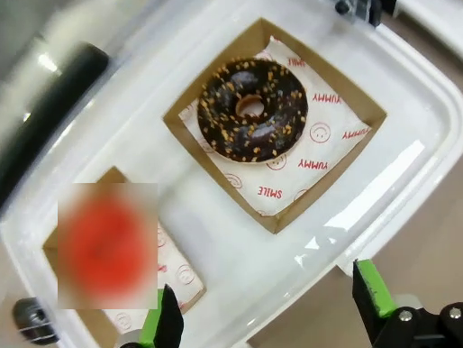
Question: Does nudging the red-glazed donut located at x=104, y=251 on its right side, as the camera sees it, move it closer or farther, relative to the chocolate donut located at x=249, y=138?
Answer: Farther

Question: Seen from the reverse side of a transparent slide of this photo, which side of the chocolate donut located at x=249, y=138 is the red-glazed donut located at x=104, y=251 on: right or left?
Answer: Right

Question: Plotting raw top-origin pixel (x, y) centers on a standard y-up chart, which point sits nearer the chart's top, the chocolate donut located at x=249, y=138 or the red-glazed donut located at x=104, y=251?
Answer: The red-glazed donut

